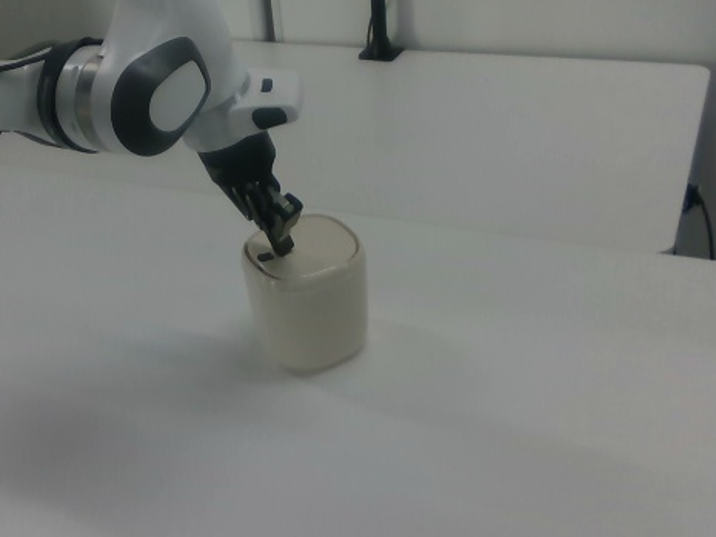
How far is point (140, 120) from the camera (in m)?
0.791
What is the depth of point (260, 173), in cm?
94.3
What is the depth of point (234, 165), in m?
0.929
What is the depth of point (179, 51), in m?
0.809
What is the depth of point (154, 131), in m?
0.801
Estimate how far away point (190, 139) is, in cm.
91.2
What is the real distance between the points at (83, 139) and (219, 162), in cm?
15.4
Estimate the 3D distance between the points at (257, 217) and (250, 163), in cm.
8.3
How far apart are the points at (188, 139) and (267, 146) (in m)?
0.083
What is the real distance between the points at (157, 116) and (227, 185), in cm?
16.9
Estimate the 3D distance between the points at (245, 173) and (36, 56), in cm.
23.1
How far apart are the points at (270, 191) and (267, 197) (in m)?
0.008
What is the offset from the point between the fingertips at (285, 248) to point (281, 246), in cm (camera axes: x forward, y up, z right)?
-1.6, 0.2, -0.6
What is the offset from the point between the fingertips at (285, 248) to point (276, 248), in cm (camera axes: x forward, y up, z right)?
-1.4, 0.0, -1.1
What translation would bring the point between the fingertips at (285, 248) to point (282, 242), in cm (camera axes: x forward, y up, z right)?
-2.5, 0.7, -0.4
